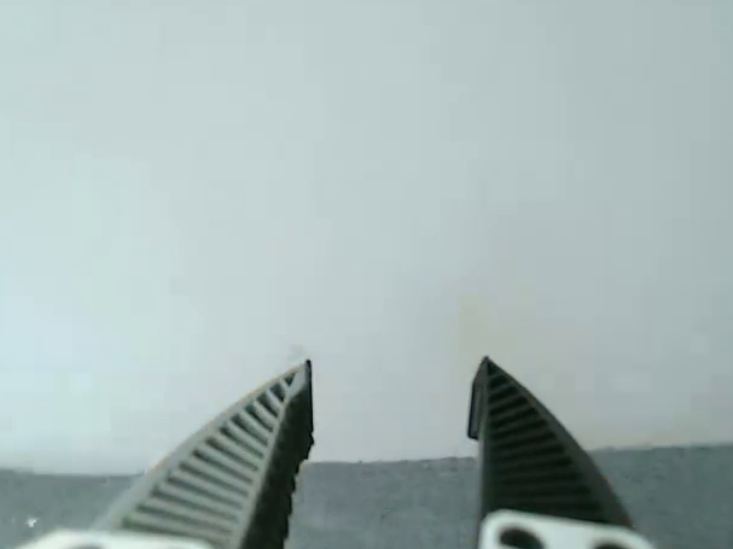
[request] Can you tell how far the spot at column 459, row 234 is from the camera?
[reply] 376 millimetres
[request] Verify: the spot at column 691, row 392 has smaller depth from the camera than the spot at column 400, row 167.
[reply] no
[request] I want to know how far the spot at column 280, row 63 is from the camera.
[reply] 339 millimetres
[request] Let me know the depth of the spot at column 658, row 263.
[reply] 380 millimetres
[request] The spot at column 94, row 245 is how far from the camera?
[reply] 397 millimetres
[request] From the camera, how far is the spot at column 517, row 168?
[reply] 359 millimetres
